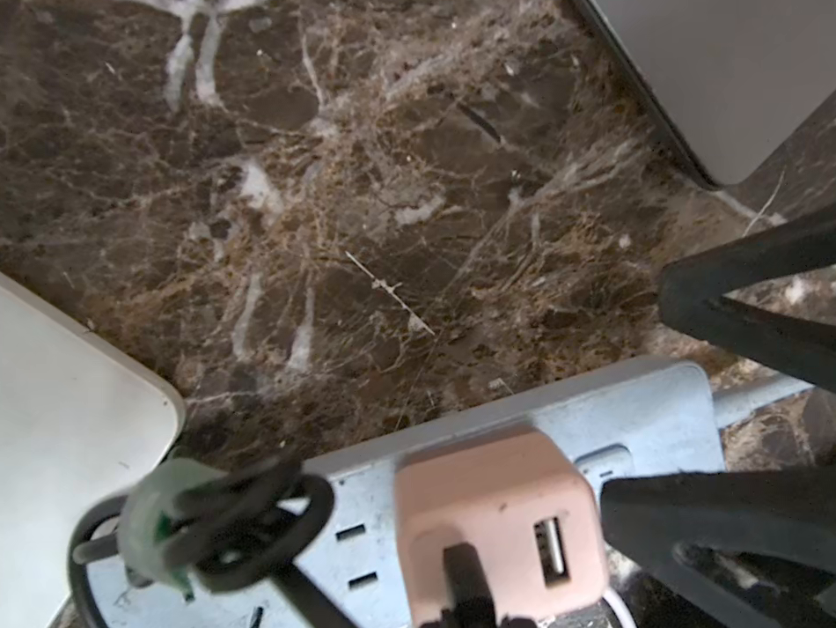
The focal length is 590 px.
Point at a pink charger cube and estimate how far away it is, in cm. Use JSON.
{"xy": [500, 521], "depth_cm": 11.3}
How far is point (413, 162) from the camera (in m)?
0.179
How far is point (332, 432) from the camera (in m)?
0.179
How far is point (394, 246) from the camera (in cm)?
17.9
